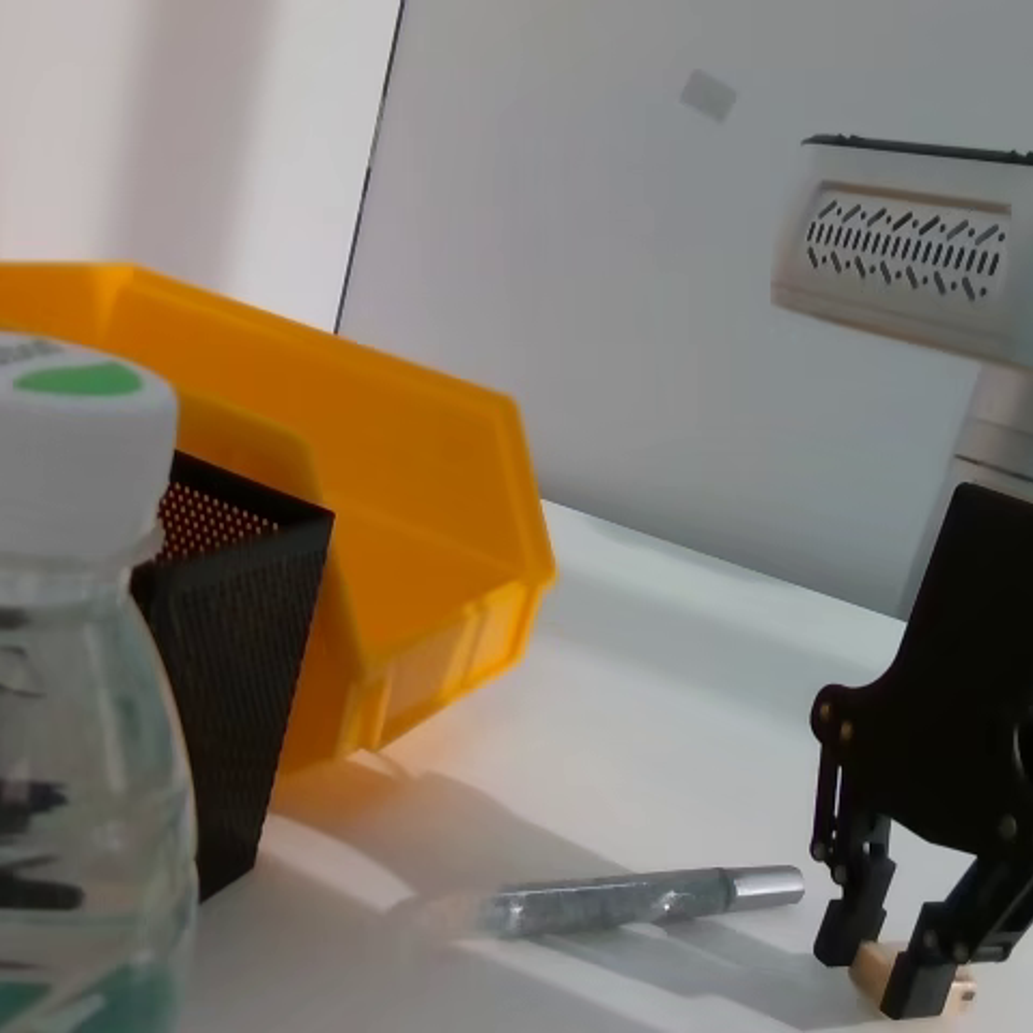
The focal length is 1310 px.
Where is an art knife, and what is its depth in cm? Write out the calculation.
Pixel: (644, 896)
Endpoints: (599, 878), (604, 929)
Apparent size = sqrt((604 - 599)**2 + (929 - 878)**2) = 51 px
Physical size ~ 1.5 cm
Distance = focal length * physical size / apparent size = 1310 * 1.5 / 51 = 38.5 cm
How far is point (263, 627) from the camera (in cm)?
32.9
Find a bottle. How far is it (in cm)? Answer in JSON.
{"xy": [52, 713], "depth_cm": 15.0}
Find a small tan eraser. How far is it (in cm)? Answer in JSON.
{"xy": [881, 971], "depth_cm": 38.9}
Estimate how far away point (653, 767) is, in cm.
50.0
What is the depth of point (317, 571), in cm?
34.4
